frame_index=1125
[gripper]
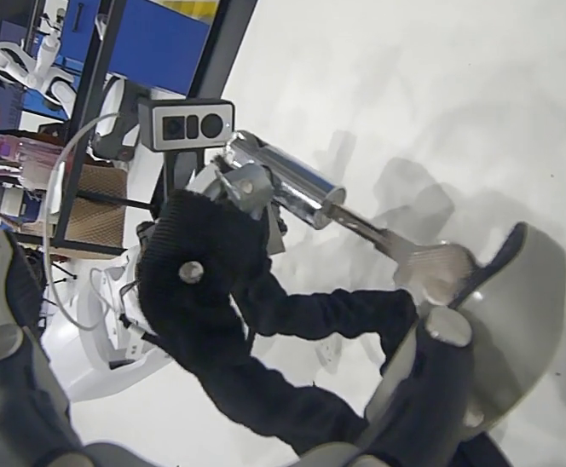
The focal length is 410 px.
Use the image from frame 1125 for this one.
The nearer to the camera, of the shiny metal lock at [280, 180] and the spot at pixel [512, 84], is the shiny metal lock at [280, 180].
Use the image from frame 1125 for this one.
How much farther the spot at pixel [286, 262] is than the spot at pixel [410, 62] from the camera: 8.3 cm.
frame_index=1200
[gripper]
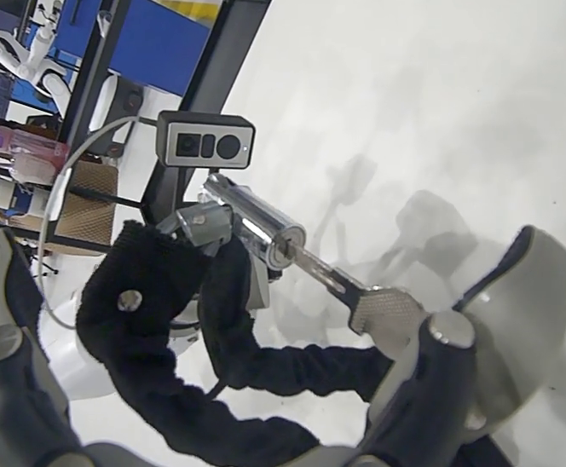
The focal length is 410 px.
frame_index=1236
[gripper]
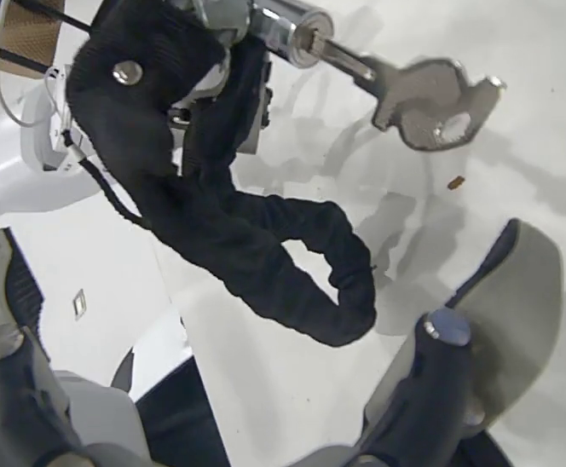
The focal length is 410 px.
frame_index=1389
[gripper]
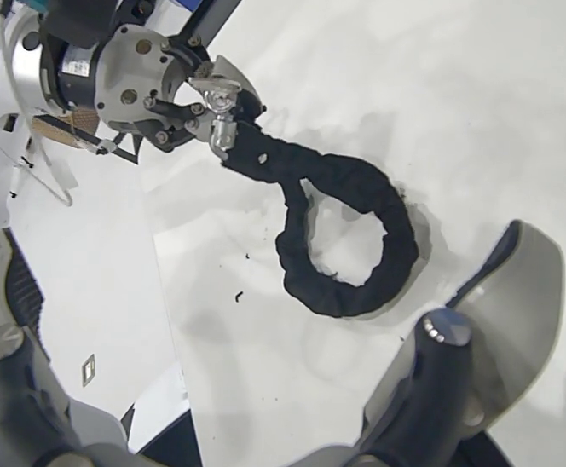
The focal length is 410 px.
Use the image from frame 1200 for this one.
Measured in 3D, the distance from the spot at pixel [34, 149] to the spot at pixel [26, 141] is 3.1 cm.
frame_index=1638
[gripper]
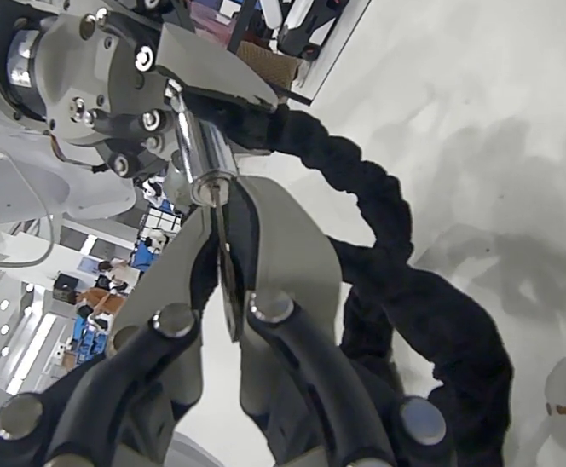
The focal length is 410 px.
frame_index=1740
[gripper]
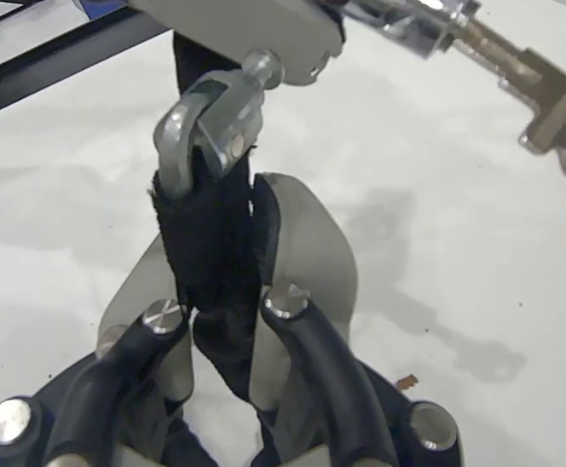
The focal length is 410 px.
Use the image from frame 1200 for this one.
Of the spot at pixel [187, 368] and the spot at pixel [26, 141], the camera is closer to the spot at pixel [187, 368].
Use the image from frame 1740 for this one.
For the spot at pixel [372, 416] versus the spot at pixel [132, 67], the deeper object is the spot at pixel [132, 67].
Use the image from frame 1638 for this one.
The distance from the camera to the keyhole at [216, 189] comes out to 12.0 cm.
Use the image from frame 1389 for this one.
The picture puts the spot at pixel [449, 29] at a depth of 34.7 cm.
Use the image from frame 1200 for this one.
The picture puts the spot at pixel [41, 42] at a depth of 257.7 cm.
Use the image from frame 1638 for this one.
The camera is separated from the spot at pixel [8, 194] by 44.1 cm.
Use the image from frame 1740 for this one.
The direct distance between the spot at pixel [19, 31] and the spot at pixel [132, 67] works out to 272.0 cm.
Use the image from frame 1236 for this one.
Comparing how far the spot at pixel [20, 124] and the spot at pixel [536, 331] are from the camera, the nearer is the spot at pixel [536, 331].
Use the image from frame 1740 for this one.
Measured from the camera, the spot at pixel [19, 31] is 237.0 cm away.
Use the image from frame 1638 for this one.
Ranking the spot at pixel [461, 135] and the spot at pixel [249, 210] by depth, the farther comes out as the spot at pixel [461, 135].
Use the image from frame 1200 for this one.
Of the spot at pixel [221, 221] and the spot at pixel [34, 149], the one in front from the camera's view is the spot at pixel [221, 221].
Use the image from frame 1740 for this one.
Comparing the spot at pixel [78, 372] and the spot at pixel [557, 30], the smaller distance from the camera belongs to the spot at pixel [78, 372].
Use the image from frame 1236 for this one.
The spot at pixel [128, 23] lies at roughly 11.6 cm from the camera.
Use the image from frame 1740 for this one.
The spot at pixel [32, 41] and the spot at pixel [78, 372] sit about 289.2 cm from each other.
